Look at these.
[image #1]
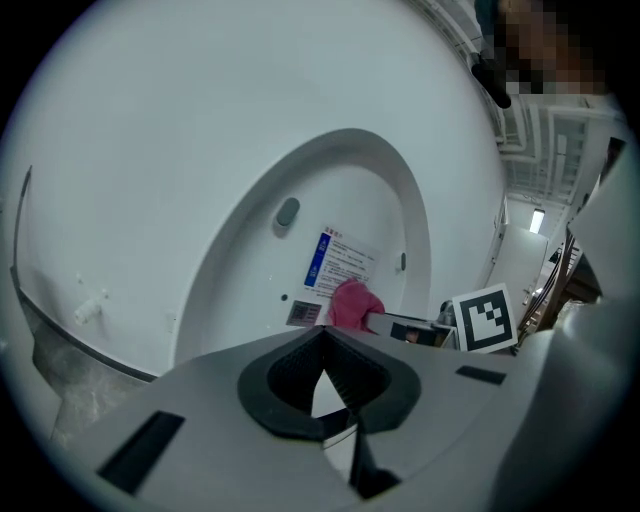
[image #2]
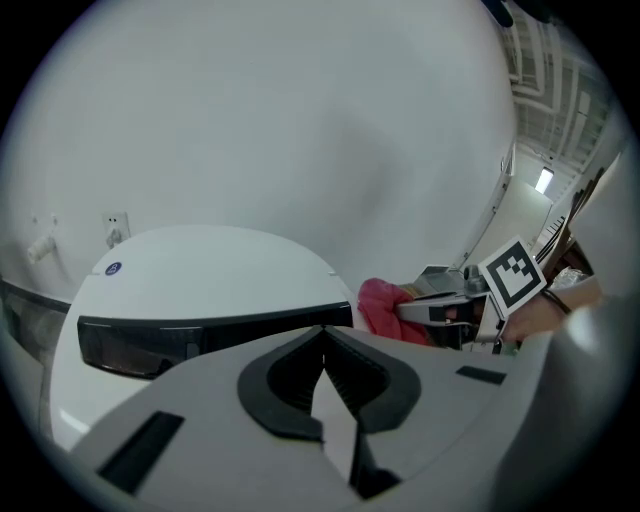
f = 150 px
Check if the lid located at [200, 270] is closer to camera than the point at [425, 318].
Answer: Yes.
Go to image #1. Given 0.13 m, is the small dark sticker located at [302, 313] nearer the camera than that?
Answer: No.
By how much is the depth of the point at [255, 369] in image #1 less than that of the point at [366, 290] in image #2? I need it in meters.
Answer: 0.175
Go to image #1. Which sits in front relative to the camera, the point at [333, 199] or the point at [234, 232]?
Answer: point at [234, 232]
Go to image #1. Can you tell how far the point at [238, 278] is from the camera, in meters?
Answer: 0.160
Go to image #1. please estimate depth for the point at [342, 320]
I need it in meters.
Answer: 0.221
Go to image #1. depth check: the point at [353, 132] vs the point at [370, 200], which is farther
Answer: point at [370, 200]
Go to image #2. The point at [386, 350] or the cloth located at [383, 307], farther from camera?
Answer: cloth located at [383, 307]
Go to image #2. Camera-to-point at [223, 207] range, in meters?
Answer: 0.298
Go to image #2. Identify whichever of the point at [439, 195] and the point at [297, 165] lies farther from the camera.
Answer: point at [439, 195]
